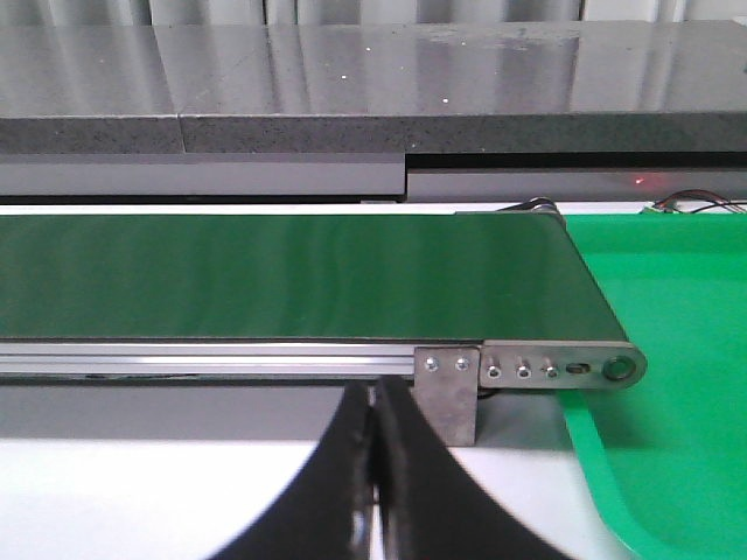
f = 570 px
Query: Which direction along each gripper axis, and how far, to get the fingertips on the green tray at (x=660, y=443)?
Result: 15.4 centimetres to the right, then 13.1 centimetres down, then 16.6 centimetres forward
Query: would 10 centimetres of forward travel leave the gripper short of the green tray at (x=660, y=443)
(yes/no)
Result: Yes
